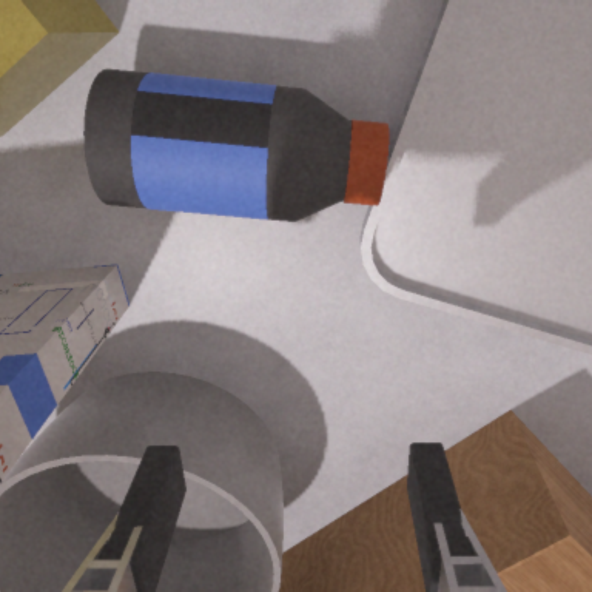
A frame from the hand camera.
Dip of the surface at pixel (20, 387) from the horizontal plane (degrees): 90
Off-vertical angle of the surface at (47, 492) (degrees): 8
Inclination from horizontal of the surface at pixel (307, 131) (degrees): 43
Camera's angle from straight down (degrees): 27
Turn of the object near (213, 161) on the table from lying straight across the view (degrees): 4
